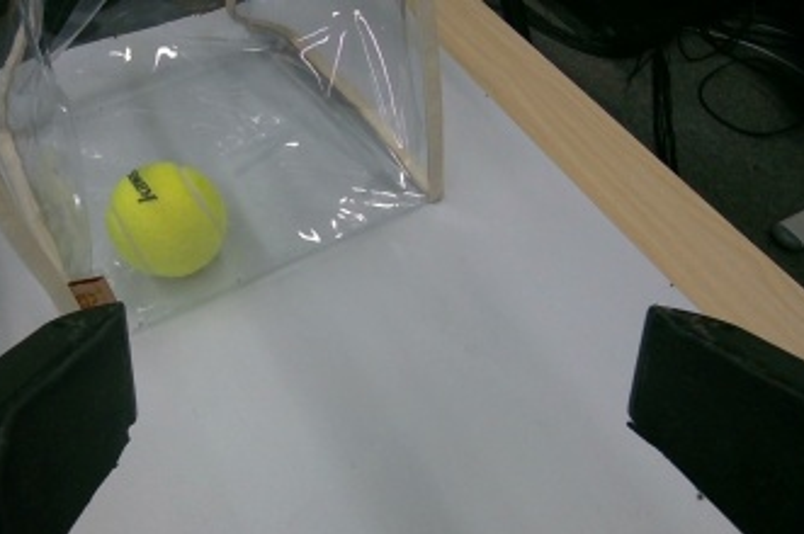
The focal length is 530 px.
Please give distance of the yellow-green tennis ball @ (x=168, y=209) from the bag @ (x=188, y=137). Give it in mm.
About 135 millimeters, straight-line.
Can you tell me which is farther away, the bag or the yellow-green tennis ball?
I'd go with the bag.
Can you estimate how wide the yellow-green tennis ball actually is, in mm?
Approximately 66 millimeters.
